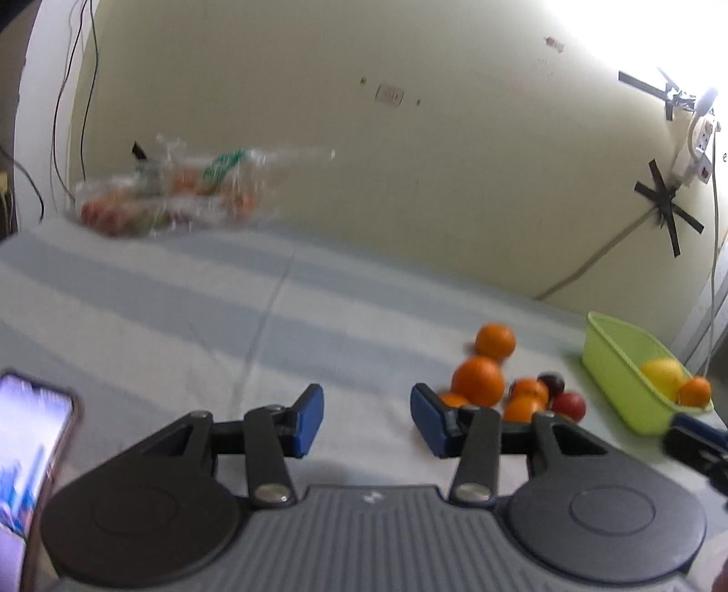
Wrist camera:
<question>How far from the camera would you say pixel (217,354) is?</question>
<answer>About 211 mm</answer>
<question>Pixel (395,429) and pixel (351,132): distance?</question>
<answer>About 372 mm</answer>
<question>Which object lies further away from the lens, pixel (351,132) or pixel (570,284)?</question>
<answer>Pixel (570,284)</answer>
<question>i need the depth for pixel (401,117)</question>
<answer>About 392 mm</answer>
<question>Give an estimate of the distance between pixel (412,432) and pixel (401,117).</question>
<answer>About 381 mm</answer>
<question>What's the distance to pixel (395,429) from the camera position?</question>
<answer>About 202 mm</answer>
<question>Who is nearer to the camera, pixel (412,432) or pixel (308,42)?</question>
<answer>Pixel (412,432)</answer>
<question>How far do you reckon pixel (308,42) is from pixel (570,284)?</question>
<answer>About 545 mm</answer>
